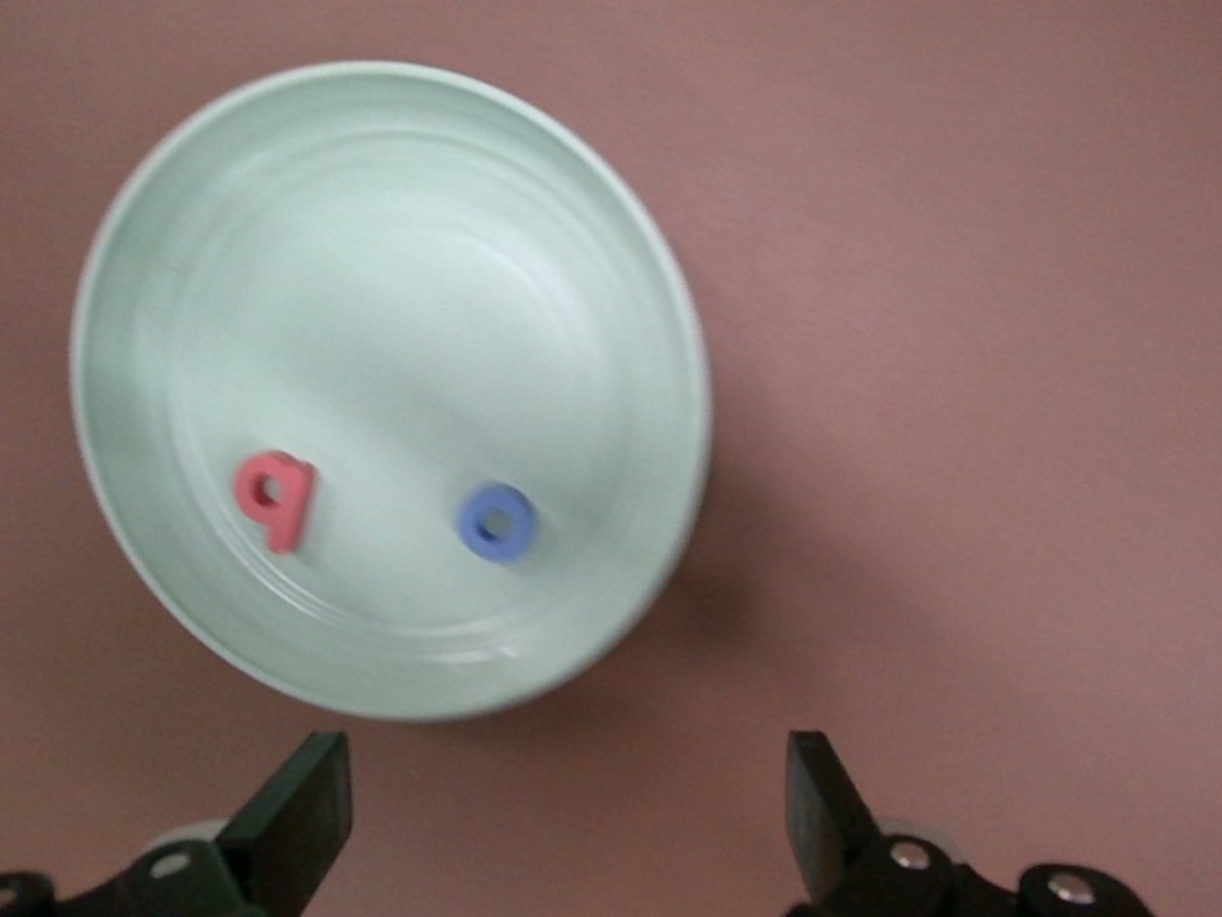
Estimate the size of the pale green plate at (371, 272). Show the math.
Actual size ≈ 19.6 cm
Opposite edges: (391, 63), (391, 717)
Apparent size = 717 − 63 = 654 px
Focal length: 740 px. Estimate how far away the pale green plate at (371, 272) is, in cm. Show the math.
Distance = focal length × actual size / apparent size = 740 × 19.6 / 654 = 22.2 cm
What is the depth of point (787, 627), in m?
0.25
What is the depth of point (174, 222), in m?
0.22
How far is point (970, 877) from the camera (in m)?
0.10
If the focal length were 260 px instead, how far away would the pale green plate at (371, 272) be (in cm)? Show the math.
Distance = focal length × actual size / apparent size = 260 × 19.6 / 654 = 7.8 cm
